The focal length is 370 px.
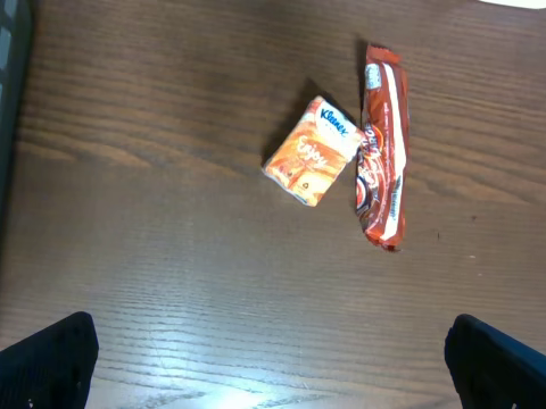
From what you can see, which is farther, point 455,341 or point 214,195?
point 214,195

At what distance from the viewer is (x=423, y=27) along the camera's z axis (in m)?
0.34

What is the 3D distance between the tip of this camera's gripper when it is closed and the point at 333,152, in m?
0.22

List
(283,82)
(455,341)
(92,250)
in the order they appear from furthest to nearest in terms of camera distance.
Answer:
(283,82)
(92,250)
(455,341)

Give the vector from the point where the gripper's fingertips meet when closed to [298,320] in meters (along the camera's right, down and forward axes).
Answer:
(0.024, 0.065, 0.219)

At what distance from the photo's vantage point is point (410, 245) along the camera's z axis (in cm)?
32.8

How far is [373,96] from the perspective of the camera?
1.005ft

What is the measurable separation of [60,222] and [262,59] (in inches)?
8.37

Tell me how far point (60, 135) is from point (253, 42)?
17.6cm

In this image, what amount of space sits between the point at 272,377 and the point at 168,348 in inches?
3.54

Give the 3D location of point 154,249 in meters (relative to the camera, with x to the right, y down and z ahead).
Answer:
(-0.097, 0.037, 0.300)

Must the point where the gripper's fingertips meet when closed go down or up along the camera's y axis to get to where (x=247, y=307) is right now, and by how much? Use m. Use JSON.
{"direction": "down", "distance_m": 0.052}

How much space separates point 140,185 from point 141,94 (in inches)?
2.95

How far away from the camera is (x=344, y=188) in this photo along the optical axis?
1.056ft

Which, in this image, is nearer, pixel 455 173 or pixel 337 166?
pixel 337 166

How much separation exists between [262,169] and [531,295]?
0.907 ft

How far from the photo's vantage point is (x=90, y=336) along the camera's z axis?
0.328 ft

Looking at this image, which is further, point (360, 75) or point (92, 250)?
point (360, 75)

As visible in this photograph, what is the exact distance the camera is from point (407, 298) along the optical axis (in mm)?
327

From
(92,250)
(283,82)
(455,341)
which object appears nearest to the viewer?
(455,341)

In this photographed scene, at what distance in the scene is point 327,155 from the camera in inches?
11.47

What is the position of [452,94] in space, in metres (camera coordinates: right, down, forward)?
(0.163, -0.100, 0.337)

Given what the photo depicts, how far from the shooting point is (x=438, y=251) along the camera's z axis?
331mm

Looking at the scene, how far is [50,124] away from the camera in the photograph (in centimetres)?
29.2

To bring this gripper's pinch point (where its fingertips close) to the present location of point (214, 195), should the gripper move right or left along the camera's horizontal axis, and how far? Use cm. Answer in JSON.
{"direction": "left", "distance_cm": 4.7}

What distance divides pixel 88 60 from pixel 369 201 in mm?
259

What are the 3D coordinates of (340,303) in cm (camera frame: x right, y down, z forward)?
(5.8, 8.6, 31.9)
